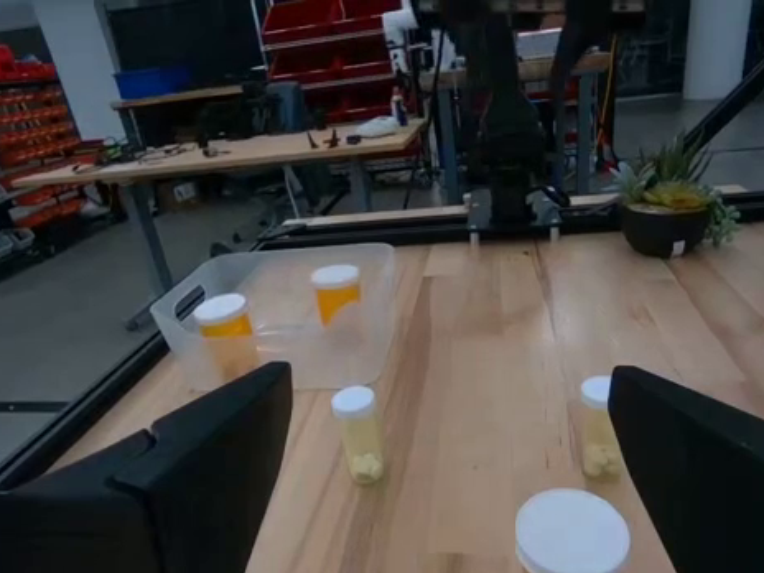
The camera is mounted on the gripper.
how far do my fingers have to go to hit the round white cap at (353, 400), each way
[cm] left by 4.8, then down by 11.4, then forward by 19.0
